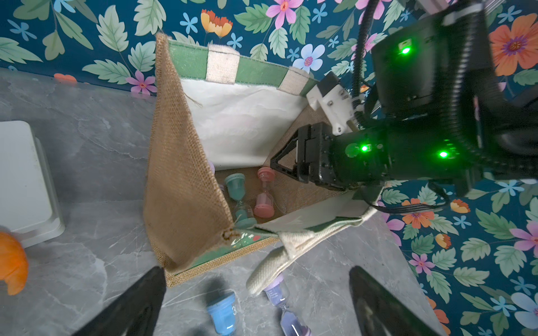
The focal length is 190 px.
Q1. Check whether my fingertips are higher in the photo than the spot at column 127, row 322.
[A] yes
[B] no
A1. A

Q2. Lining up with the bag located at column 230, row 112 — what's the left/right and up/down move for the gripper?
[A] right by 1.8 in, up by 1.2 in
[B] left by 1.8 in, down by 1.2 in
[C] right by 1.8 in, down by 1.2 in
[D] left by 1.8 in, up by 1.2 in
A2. D

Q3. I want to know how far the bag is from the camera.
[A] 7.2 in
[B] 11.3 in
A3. B

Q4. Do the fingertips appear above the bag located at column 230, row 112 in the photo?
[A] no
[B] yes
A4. A

